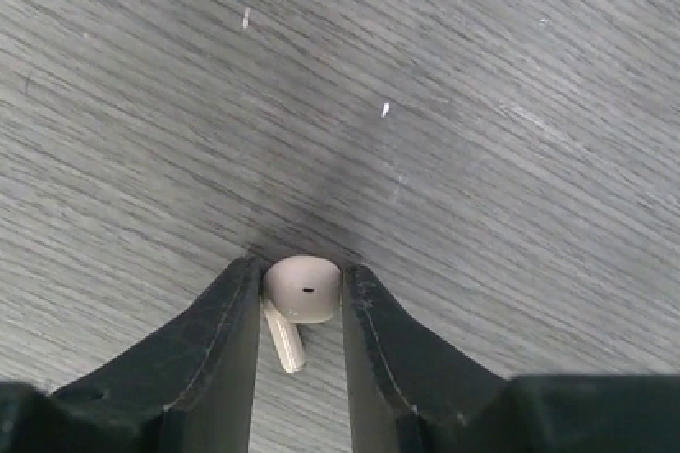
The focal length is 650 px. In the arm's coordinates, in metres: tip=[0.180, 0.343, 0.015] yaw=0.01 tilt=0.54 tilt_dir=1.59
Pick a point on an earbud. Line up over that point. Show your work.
Earbud: at (301, 284)
Spot straight below the gripper: (297, 278)
Error right in the image ≈ 0.001 m
Error up in the image ≈ 0.001 m
Image right, in the arm's axes = (cos(yaw), sin(yaw)) = (cos(0.01), sin(0.01)) = (1.000, 0.010)
Image up, in the arm's axes = (-sin(yaw), cos(yaw)) = (-0.010, 1.000)
Move = error right * image right + error up * image up = 0.001 * (1.000, 0.010) + 0.001 * (-0.010, 1.000) = (0.001, 0.001) m
New position = tip + move = (0.180, 0.343) + (0.001, 0.001) = (0.181, 0.344) m
Distance to move = sqrt(0.001^2 + 0.001^2) = 0.001 m
Lined up before moving (within 0.02 m)? 0.001 < 0.02, so yes
